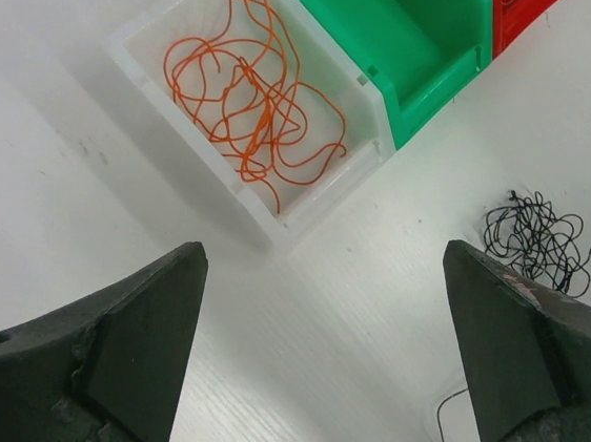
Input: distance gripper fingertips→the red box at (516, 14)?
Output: 0.331 m
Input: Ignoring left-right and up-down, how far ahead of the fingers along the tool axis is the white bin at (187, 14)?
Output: 0.213 m
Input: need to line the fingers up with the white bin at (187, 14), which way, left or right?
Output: left
